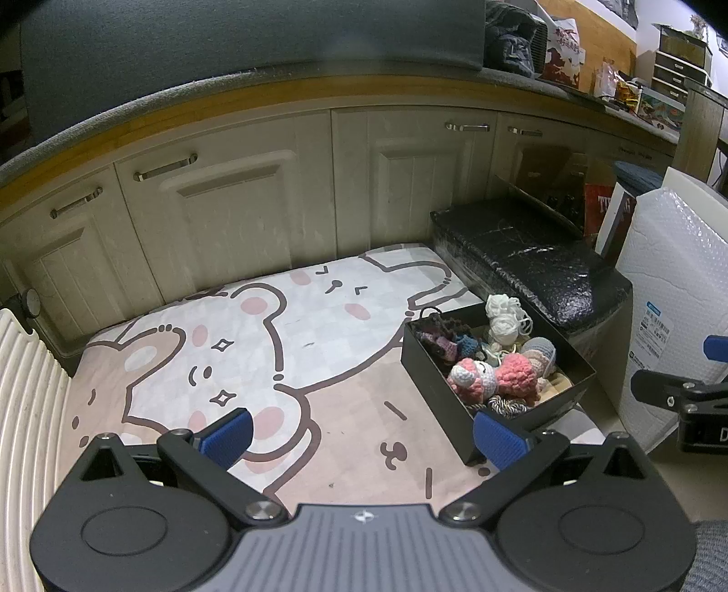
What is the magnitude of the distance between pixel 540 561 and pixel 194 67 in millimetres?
530

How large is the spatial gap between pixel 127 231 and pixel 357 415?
1.543 ft

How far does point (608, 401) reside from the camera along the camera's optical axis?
22.81 inches

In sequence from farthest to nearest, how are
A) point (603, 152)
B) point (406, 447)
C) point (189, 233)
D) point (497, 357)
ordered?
point (603, 152)
point (189, 233)
point (497, 357)
point (406, 447)

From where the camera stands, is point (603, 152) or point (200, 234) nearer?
point (200, 234)

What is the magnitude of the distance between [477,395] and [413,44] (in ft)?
1.671

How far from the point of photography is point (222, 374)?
0.452m

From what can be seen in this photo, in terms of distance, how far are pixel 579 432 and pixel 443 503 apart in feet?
0.718

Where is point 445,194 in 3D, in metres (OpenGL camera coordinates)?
(0.172, 0.285, -0.651)

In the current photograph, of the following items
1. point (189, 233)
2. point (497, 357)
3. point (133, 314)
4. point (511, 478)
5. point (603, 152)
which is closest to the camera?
point (511, 478)

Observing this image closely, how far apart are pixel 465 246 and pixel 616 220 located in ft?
1.137

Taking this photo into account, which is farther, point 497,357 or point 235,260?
point 235,260

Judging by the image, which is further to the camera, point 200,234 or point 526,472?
point 200,234

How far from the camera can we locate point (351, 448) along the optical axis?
37.0 centimetres

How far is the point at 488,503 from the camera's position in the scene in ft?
0.204

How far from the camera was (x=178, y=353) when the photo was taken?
48.1 centimetres

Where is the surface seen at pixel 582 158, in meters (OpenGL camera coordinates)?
(0.591, 0.465, -0.682)

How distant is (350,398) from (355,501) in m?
0.136

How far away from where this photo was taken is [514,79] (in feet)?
1.533

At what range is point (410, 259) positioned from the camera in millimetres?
651

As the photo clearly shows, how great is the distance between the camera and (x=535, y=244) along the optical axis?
54.6cm

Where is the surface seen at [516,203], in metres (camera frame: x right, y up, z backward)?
(0.338, 0.281, -0.654)

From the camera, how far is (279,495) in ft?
1.075
